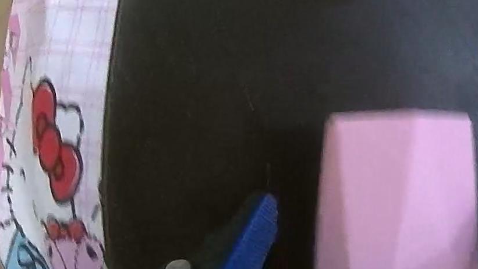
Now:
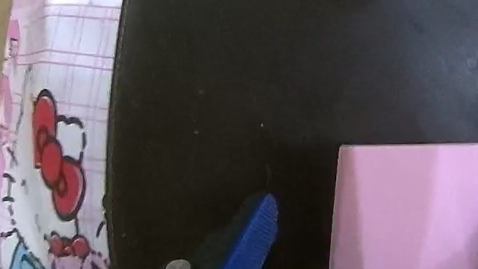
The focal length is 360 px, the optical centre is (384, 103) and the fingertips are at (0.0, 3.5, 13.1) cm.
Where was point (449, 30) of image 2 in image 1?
[433, 15]
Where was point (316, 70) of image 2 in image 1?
[305, 59]
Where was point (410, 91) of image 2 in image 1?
[395, 75]
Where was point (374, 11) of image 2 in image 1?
[361, 1]
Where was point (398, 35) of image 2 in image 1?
[383, 21]
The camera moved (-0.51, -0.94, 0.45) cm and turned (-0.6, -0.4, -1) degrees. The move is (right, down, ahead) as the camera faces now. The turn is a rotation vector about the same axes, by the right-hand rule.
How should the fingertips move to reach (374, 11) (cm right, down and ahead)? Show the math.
Same point in image 1: (361, 1)
Lens distortion: too large to triangulate
Depth by eye ≈ 14.7 cm
Right of the camera = (x - centre x) × depth / focal length = (374 - 384) × 14.7 / 360 = -0.4 cm
Down from the camera = (y - centre y) × depth / focal length = (11 - 103) × 14.7 / 360 = -3.8 cm
Offset = (right, down, depth) - fingertips = (-0.4, -3.8, 14.7) - (0.0, 3.5, 13.1) = (-0.4, -7.3, 1.6) cm
Would the fingertips close on that exact spot? no
